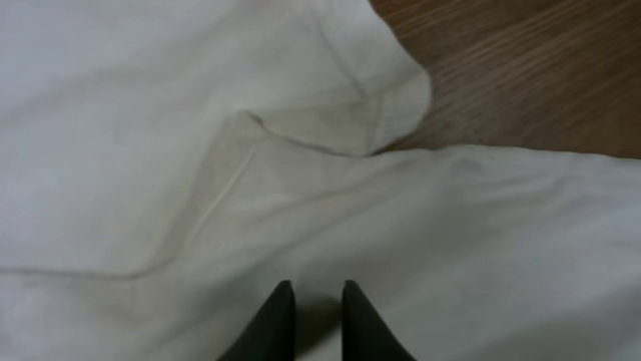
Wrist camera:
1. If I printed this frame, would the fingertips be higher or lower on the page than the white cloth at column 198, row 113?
lower
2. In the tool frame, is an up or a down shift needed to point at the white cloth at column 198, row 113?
up
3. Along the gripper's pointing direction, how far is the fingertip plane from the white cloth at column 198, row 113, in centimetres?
3 cm
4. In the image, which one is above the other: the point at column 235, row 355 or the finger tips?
the finger tips
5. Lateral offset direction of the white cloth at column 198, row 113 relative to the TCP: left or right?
left
